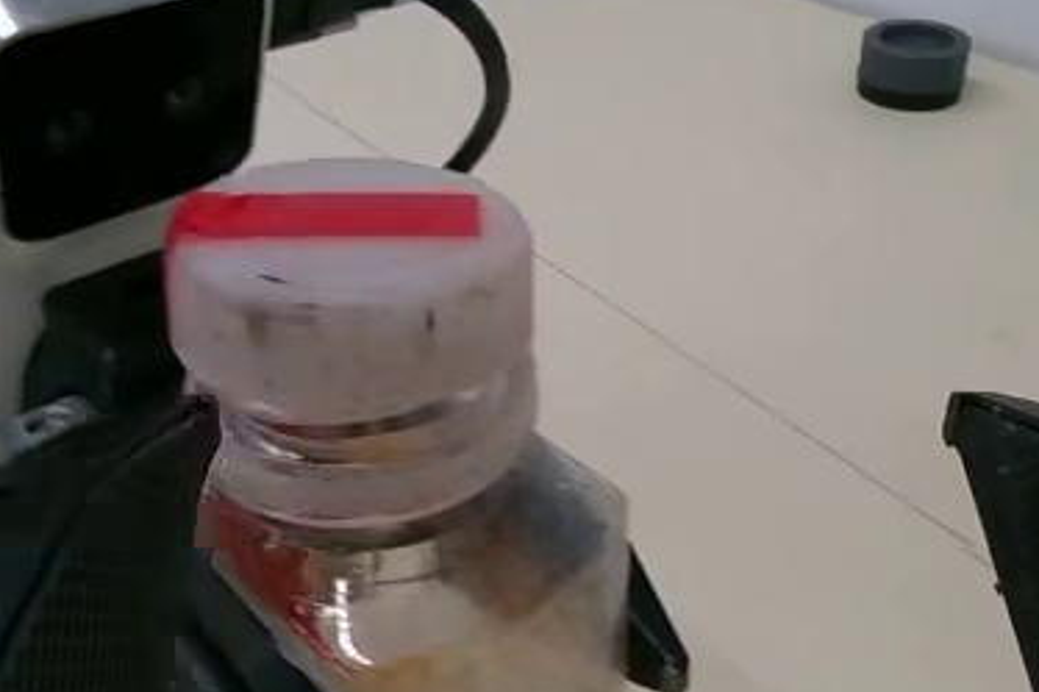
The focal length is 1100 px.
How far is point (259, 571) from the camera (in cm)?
12.0
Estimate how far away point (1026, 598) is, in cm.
9.1
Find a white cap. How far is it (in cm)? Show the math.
Pixel: (348, 290)
Edges: (168, 291), (532, 291)
Span in pixels = 532 - 168 = 364 px
Physical span ≈ 3.6 cm
Depth = focal length × physical span / span in pixels = 1100 × 3.6 / 364 = 10.9 cm
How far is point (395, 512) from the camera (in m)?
0.12
